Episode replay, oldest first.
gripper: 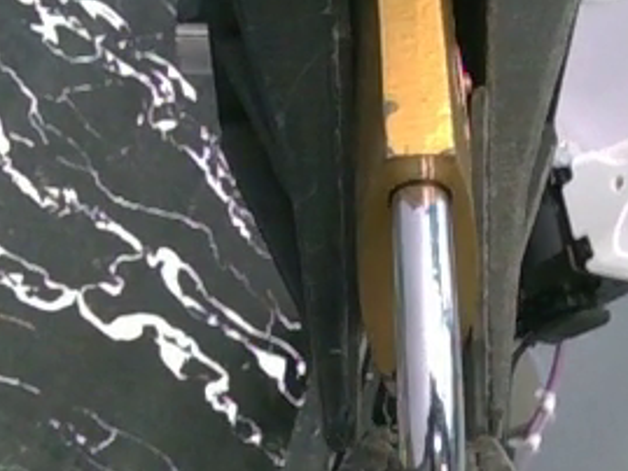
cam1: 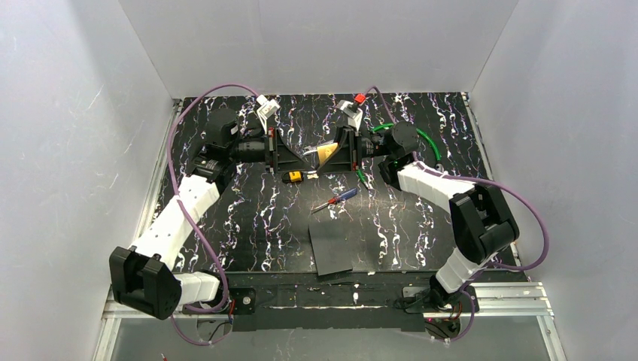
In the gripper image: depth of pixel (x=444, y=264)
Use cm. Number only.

13.2

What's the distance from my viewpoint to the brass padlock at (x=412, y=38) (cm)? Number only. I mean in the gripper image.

14.4

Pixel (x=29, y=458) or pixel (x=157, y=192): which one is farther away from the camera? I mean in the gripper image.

pixel (x=157, y=192)

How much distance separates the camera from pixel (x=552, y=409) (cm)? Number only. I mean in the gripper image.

70.0

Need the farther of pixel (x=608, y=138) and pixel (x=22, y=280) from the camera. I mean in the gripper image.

pixel (x=608, y=138)

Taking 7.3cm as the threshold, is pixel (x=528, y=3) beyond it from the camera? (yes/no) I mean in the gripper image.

Yes.

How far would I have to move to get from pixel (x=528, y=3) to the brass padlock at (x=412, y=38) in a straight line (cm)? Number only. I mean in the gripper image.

2.3

